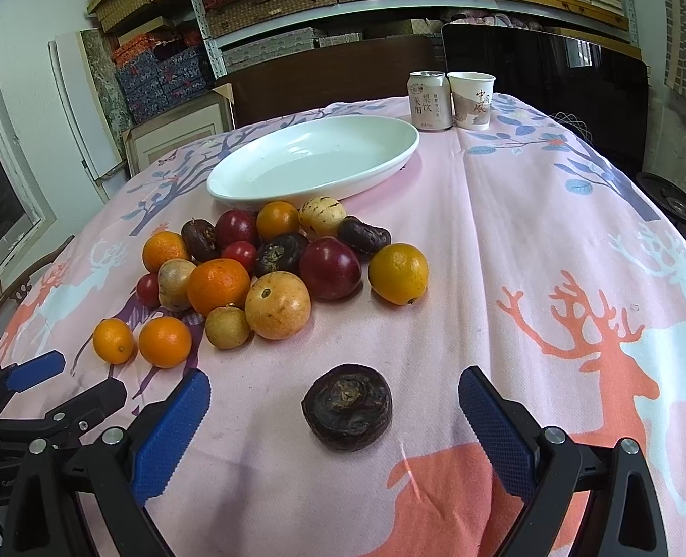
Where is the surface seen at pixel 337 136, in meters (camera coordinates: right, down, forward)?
(-0.006, -0.207, 0.420)

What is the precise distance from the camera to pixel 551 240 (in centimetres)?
19.8

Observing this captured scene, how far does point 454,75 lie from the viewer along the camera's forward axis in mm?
370

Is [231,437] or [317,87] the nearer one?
[231,437]

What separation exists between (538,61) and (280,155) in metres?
2.658

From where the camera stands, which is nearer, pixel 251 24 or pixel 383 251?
pixel 383 251

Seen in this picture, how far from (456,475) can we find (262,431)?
9.9 centimetres

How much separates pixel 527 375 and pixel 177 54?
1659 millimetres

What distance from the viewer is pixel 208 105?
1.075 m

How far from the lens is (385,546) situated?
9.2 cm

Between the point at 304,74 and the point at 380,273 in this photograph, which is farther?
the point at 304,74

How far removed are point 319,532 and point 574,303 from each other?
192mm

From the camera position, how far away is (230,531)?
0.340 ft

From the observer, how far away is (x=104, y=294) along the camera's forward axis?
27.0 centimetres

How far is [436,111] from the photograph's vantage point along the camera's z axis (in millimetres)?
392

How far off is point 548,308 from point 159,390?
0.257m

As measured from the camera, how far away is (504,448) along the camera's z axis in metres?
0.071

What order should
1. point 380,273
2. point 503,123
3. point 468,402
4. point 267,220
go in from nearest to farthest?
point 468,402 → point 380,273 → point 267,220 → point 503,123

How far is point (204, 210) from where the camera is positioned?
0.351 metres

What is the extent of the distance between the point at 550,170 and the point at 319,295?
0.273 meters

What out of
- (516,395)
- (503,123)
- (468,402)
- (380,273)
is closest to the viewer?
(468,402)

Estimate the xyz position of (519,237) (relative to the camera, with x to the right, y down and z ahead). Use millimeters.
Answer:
(136, -32, 210)

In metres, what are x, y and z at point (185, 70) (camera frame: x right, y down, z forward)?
(-0.731, -0.982, 1.073)
